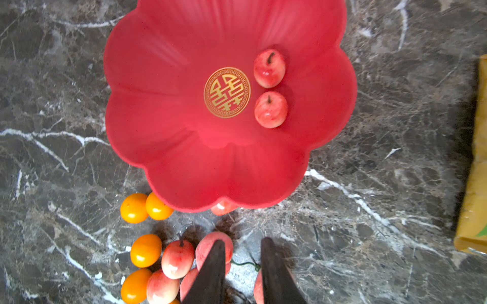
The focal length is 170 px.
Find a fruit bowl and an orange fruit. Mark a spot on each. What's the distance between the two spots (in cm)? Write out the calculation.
Fruit bowl: at (185, 130), depth: about 21.5 cm
Orange fruit: at (134, 214), depth: about 19.7 cm
Gap in the image plane: about 10.7 cm
Depth gap = 21.5 - 19.7 = 1.8 cm
Straight-line distance = sqrt(gap in the image plane^2 + depth gap^2) = sqrt(10.7^2 + 1.8^2) = 10.9 cm
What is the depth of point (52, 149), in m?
0.26
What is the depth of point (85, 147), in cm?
24.6
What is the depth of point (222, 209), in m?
0.18
